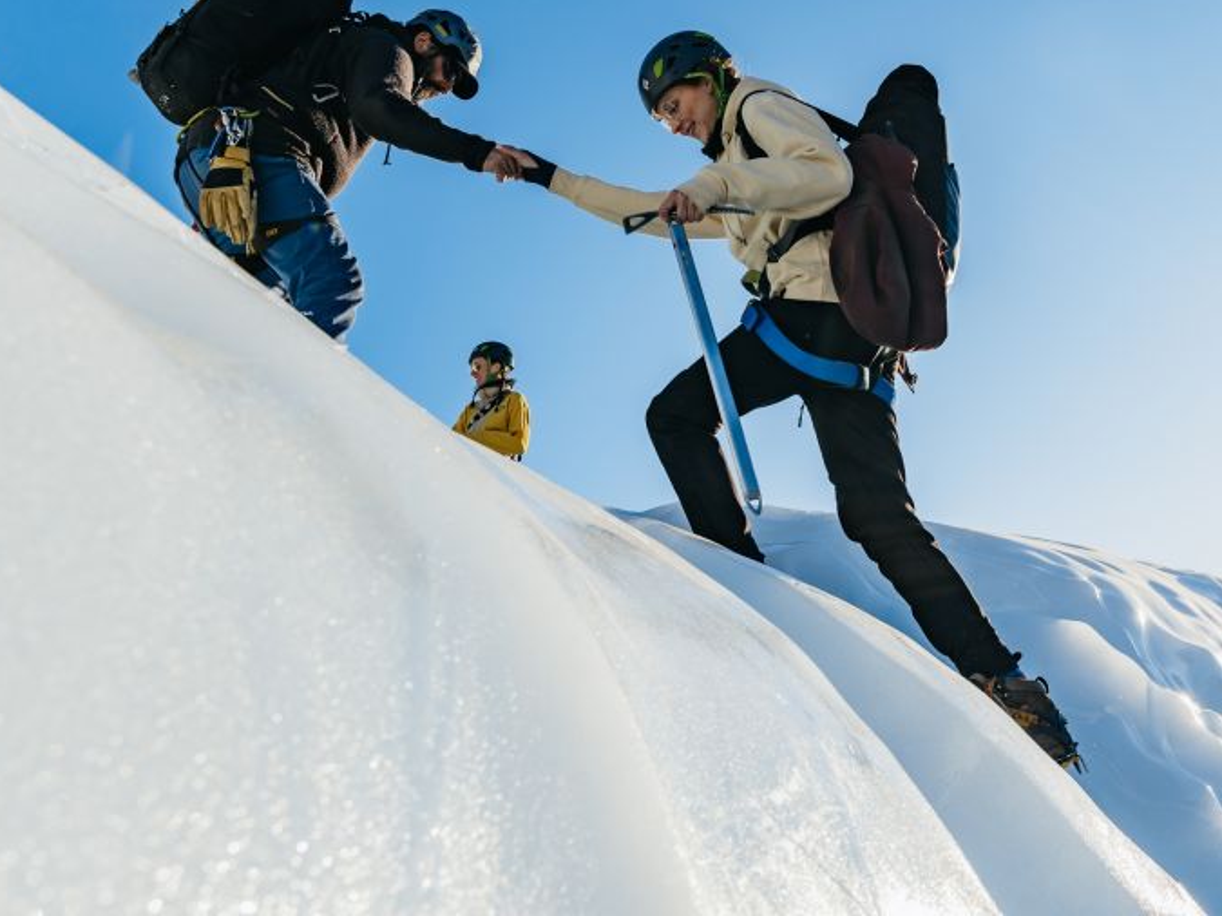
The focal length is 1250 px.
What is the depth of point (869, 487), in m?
2.460
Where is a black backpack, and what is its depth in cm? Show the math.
Location: (889, 216)
Edge pixels: (889, 75), (893, 346)
Span in the image = sqrt((893 - 889)^2 + (346 - 75)^2) = 271 px
Actual span: about 54.0 cm
Distance from the camera = focal length * actual span / span in the image = 1250 * 54.0 / 271 = 249.1 cm
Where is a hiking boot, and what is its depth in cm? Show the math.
Location: (1034, 714)
Edge pixels: (994, 676), (1085, 768)
Span in the image = sqrt((1085 - 994)^2 + (768 - 676)^2) = 129 px
Actual span: about 23.3 cm
Distance from the camera = focal length * actual span / span in the image = 1250 * 23.3 / 129 = 225.8 cm
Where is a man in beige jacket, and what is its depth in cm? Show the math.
Location: (792, 346)
Edge pixels: (650, 53), (1069, 764)
Span in the image = sqrt((1069 - 650)^2 + (764 - 53)^2) = 825 px
Actual span: about 168.3 cm
Distance from the camera = focal length * actual span / span in the image = 1250 * 168.3 / 825 = 255.0 cm
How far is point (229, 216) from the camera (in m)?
2.633
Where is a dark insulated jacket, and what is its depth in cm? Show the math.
Location: (346, 107)
Edge pixels: (194, 125), (491, 143)
Span in the image = sqrt((491 - 194)^2 + (143 - 125)^2) = 298 px
Actual span: about 66.6 cm
Distance from the camera = focal length * actual span / span in the image = 1250 * 66.6 / 298 = 279.4 cm
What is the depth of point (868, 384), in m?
2.548
